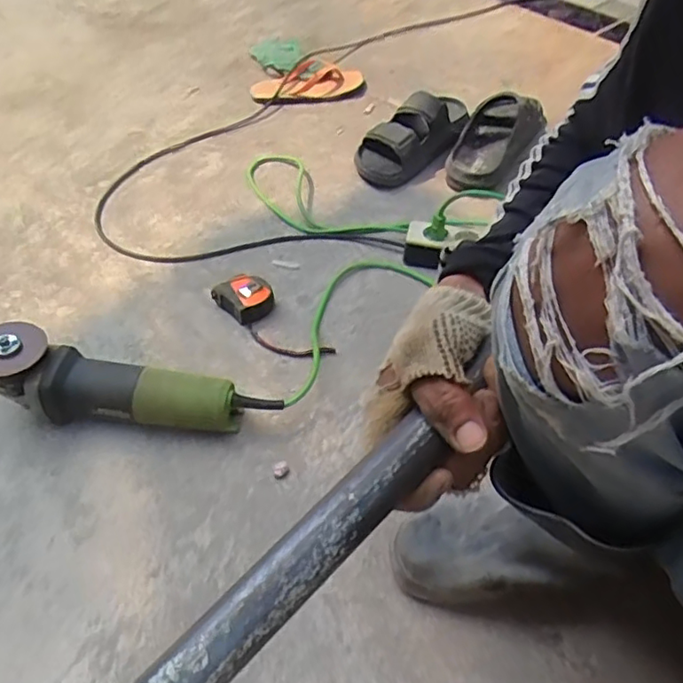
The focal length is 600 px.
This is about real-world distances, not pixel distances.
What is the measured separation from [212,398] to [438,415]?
15.49 inches

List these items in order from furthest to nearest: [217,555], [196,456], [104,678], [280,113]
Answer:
[280,113], [196,456], [217,555], [104,678]

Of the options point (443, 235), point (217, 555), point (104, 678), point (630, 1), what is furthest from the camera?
point (630, 1)

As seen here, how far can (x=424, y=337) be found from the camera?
33.2cm

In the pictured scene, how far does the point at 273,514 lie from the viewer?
0.627 m

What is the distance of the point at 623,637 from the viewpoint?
536 mm

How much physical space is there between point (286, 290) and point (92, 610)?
1.517 ft

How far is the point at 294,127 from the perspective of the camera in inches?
45.92

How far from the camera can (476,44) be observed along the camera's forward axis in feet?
4.289

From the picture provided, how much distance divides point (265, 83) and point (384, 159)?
0.375 metres

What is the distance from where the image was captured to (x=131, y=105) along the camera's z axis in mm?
1172

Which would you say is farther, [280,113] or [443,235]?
[280,113]

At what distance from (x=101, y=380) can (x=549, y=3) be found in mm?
1356

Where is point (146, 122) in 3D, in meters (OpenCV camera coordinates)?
(-0.368, -0.413, 1.141)

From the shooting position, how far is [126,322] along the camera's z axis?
792 millimetres

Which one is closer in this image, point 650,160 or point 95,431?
point 650,160

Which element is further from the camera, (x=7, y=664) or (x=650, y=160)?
(x=7, y=664)

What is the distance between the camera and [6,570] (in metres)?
0.582

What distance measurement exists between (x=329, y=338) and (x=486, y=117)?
0.576m

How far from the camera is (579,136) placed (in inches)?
16.67

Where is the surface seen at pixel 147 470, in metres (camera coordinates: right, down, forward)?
(-0.211, 0.140, 0.657)

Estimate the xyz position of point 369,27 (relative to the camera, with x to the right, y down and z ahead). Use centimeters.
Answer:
(6.4, -71.7, 137.7)

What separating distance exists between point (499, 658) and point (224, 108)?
1.027 metres
